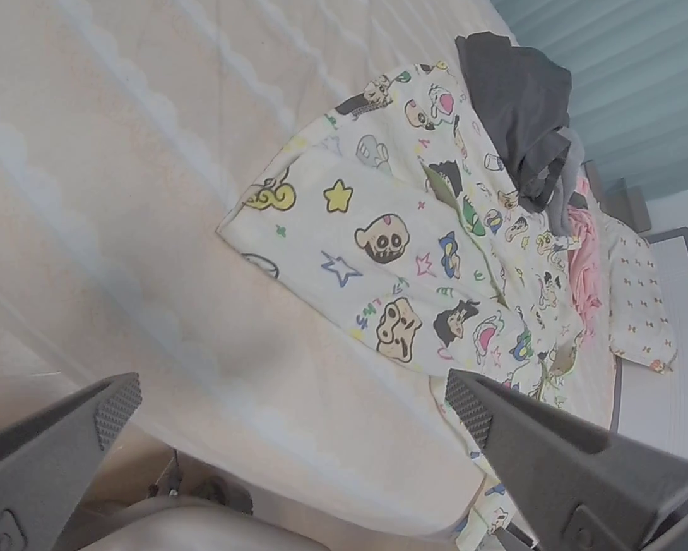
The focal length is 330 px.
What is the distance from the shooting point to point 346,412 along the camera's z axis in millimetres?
216

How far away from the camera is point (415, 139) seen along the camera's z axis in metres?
0.304

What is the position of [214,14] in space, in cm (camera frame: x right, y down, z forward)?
(-8.9, -18.6, 17.6)

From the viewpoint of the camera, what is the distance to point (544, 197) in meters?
0.532

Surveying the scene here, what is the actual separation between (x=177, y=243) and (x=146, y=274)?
23mm

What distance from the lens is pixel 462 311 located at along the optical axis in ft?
1.025

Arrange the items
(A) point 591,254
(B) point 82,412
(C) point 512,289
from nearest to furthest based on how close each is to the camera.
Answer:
(B) point 82,412, (C) point 512,289, (A) point 591,254

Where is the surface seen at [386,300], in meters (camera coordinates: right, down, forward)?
(0.030, 0.018, 0.236)

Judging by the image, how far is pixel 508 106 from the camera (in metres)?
0.430

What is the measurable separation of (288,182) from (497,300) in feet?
1.032

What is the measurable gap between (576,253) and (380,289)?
71.9 cm

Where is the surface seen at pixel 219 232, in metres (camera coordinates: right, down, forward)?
(-0.066, -0.022, 0.166)

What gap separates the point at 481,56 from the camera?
0.451 m

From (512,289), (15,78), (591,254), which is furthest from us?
(591,254)

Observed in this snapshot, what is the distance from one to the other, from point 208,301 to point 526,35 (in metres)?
1.749

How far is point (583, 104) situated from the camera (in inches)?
52.00

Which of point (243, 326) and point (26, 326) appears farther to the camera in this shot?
point (243, 326)

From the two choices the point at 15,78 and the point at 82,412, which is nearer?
the point at 82,412

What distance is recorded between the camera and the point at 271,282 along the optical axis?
0.187 meters

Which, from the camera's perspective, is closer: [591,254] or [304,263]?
[304,263]

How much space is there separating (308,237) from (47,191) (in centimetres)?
14.4

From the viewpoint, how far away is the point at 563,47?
1142 mm

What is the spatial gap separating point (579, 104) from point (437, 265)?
1725 millimetres
